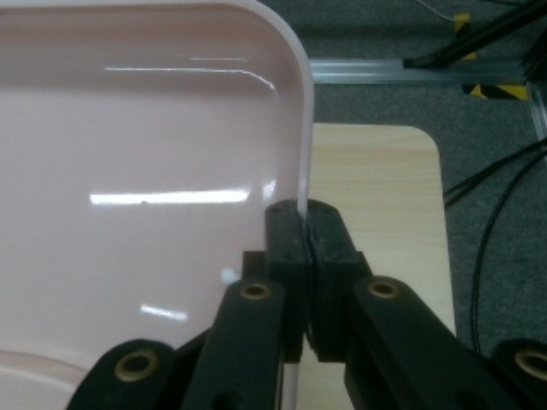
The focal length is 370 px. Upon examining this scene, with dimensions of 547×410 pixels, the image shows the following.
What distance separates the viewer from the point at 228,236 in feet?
0.544

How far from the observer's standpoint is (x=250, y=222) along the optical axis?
0.165 metres

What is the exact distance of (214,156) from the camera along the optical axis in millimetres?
170

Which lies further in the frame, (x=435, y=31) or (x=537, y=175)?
(x=435, y=31)

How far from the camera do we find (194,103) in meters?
0.171

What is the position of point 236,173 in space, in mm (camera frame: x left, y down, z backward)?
(17, -14, -169)

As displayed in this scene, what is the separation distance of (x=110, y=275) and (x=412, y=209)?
224 mm

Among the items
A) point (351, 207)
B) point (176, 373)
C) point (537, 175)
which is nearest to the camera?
point (176, 373)

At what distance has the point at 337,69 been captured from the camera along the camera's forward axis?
1.121m

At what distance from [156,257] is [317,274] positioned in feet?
0.367

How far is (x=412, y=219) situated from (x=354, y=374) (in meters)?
0.238

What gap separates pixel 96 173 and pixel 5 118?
5.7 cm

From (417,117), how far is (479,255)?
404mm

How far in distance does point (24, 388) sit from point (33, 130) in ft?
0.400

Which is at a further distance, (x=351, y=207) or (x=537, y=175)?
(x=537, y=175)

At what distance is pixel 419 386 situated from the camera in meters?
0.049

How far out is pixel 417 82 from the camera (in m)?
1.080

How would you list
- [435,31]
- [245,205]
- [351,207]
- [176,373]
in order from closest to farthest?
[176,373], [245,205], [351,207], [435,31]

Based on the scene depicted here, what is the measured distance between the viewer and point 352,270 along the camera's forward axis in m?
0.077

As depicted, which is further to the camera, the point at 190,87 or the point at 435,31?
the point at 435,31

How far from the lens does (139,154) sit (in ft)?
0.575

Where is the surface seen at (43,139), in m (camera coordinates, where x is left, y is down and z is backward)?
(0.115, -0.033, -0.182)

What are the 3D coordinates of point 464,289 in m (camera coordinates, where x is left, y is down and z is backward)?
(-0.434, 0.193, -0.853)
